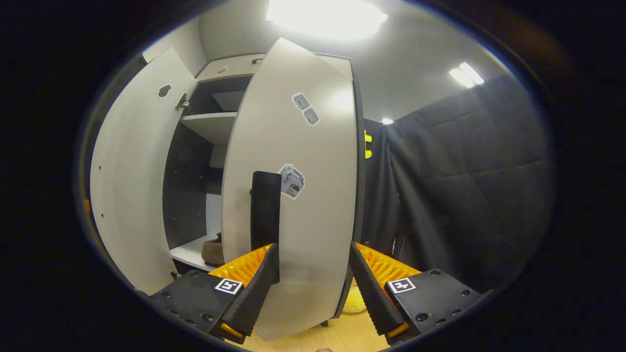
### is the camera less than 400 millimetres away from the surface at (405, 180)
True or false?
False.

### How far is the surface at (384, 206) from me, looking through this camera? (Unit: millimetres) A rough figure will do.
1033 millimetres.

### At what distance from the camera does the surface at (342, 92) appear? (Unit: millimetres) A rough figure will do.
302 millimetres.

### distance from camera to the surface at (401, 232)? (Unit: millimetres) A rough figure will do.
907 millimetres.

